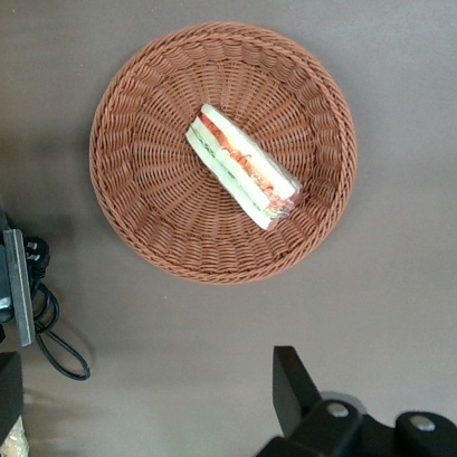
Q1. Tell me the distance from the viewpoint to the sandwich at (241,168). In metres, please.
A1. approx. 0.438 metres

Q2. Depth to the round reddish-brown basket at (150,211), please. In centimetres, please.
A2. approx. 53.9 centimetres

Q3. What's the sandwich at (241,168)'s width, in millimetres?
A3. approx. 55 millimetres

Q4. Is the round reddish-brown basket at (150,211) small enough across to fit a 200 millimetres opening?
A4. no

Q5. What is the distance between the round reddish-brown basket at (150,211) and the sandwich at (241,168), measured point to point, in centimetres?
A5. approx. 15.4 centimetres

